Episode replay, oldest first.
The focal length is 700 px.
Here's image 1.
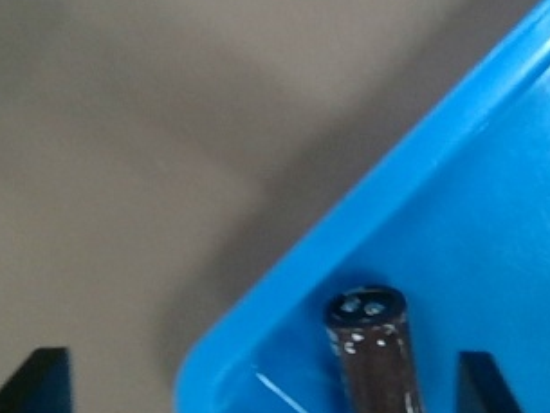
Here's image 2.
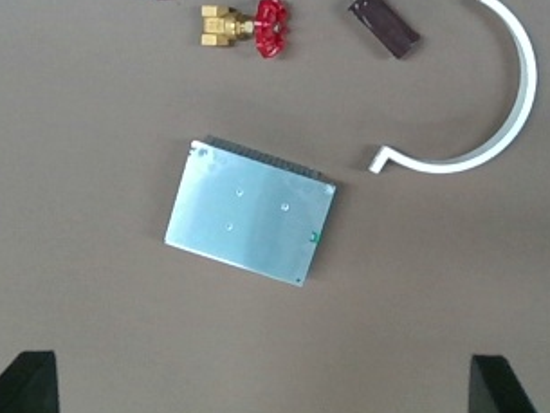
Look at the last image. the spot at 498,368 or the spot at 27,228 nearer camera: the spot at 498,368
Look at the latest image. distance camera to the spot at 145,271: 68cm
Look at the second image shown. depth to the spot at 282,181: 61cm
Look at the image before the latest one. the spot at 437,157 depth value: 21cm
